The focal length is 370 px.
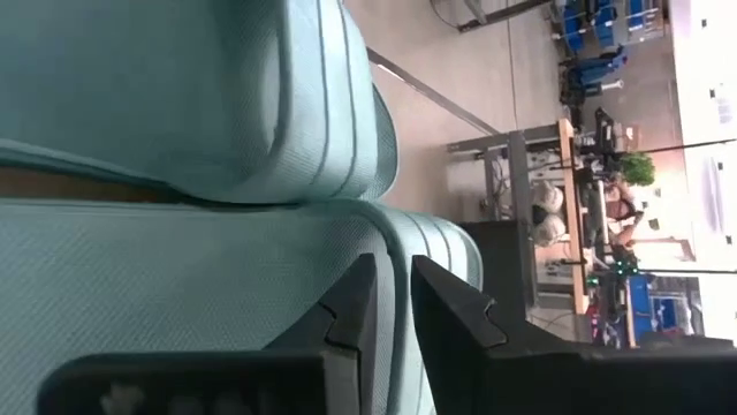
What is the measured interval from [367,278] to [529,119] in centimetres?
507.9

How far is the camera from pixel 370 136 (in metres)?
0.150

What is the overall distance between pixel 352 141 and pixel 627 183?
2.671 m

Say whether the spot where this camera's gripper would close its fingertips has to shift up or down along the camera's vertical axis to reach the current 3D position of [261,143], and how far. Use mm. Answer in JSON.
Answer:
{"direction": "up", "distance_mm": 37}

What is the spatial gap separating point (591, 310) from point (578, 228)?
2.272ft

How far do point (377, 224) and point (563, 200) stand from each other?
2.735 meters

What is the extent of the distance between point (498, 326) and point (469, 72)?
11.417ft

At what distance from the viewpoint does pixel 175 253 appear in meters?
0.111

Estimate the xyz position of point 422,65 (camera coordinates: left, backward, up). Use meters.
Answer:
(-0.379, -2.564, 0.951)

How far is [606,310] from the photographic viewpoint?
2.623m

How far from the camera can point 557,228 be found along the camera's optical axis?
2475 millimetres

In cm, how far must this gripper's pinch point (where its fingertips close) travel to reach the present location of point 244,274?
4.9

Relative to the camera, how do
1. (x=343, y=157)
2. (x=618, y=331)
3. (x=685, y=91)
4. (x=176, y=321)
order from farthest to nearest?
(x=685, y=91) > (x=618, y=331) > (x=343, y=157) > (x=176, y=321)

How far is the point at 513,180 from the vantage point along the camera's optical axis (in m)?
2.596

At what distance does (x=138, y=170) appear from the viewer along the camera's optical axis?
0.414 feet

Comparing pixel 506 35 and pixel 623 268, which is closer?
pixel 623 268

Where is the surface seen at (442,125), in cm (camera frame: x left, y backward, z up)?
(-56.3, -277.8, 58.6)

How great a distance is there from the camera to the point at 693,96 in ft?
13.935

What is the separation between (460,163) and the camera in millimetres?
2965

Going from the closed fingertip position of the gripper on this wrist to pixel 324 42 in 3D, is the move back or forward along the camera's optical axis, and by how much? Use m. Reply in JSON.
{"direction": "forward", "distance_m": 0.021}

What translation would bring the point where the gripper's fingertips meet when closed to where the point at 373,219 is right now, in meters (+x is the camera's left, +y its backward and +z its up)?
(0.008, -0.009, 0.014)

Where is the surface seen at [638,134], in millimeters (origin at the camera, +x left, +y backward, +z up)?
(-3395, -4642, 874)

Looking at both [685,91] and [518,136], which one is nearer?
[518,136]

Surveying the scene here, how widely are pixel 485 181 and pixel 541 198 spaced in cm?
70.2

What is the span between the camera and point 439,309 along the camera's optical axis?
0.267ft

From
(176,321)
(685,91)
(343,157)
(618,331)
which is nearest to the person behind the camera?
(176,321)
